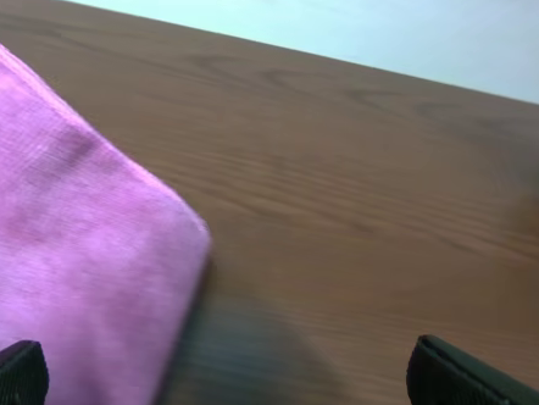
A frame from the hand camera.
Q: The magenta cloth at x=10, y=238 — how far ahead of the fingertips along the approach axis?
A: 66 millimetres.
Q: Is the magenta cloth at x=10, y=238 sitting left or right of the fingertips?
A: The answer is left.
